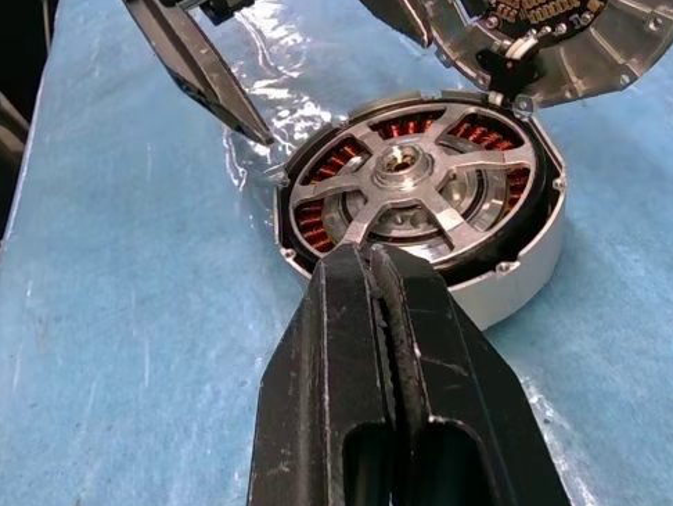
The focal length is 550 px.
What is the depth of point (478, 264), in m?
0.137
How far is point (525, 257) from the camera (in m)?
0.134
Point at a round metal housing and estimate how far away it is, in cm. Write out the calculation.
Pixel: (453, 180)
Opposite edges: (293, 156), (561, 234)
Apparent span = sqrt((561 - 293)^2 + (234 - 156)^2) = 279 px
Real span ≈ 8.2 cm
Distance from the camera = focal length * real span / apparent span = 550 * 8.2 / 279 = 16.2 cm
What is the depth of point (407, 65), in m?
0.273
